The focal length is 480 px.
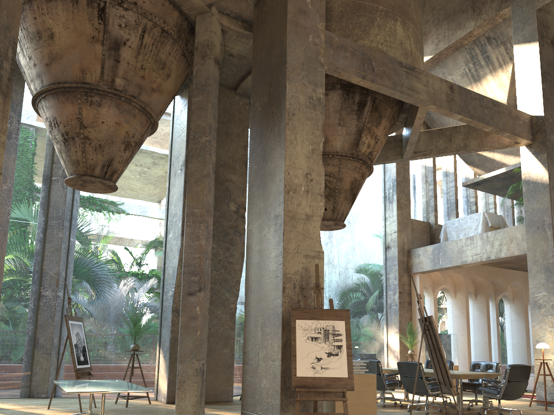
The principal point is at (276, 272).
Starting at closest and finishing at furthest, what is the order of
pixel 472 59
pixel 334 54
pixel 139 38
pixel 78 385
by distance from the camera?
pixel 78 385
pixel 139 38
pixel 334 54
pixel 472 59

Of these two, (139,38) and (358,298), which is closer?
(139,38)

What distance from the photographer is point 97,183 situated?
7.76 metres

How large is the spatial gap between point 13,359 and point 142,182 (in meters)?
20.6

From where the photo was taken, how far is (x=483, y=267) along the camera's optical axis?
15.3 m

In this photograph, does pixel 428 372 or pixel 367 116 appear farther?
pixel 367 116

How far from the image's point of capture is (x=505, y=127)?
1009 cm

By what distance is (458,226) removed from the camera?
13428mm

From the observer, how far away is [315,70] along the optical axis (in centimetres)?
659

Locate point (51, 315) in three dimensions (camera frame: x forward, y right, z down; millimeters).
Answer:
(9554, -4528, 877)

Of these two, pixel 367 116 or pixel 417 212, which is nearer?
pixel 367 116

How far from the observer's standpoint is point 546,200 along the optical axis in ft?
33.4

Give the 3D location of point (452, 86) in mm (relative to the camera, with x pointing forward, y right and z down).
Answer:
(9392, 3457, -3659)

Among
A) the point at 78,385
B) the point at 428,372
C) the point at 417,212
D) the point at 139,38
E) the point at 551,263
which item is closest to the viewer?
the point at 78,385

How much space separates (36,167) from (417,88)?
4491cm

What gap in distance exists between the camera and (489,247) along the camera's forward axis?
11735 mm

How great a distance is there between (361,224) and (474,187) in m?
42.5

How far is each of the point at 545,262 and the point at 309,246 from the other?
257 inches

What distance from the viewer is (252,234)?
6.79 meters

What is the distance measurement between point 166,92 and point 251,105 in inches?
69.5

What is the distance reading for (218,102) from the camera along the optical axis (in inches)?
386

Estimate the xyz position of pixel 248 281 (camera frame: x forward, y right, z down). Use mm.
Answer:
(6763, -412, 144)

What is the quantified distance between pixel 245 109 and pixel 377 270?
48519mm
